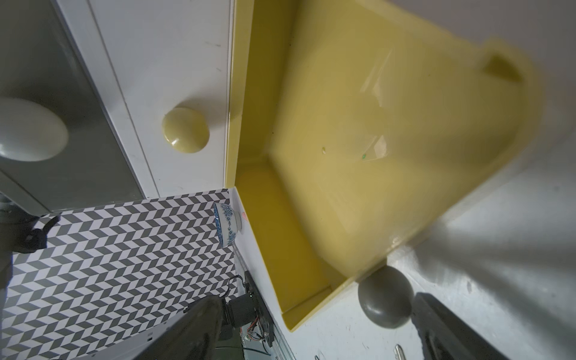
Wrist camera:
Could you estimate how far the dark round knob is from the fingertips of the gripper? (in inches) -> 1.5 inches
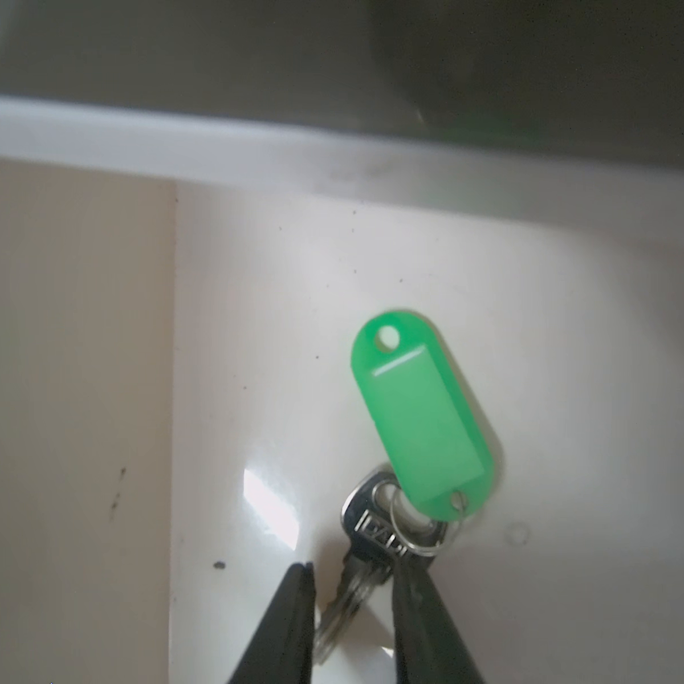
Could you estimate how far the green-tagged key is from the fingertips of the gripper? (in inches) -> 1.9 inches
